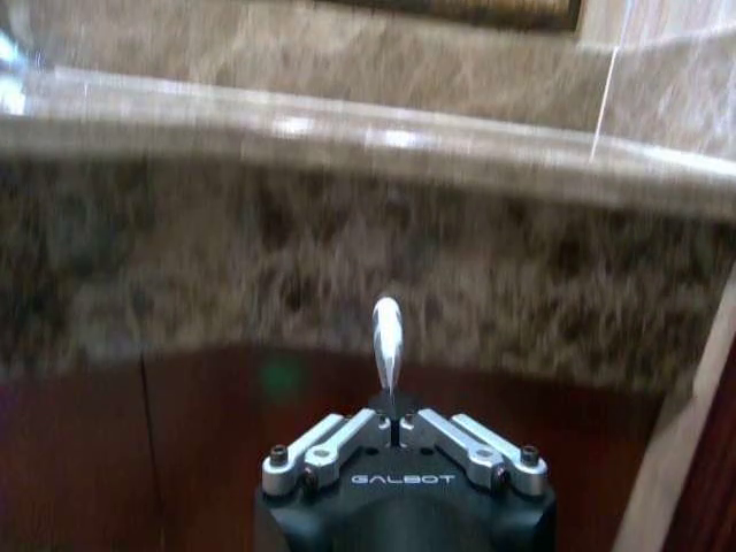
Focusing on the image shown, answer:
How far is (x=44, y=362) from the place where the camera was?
40.3cm
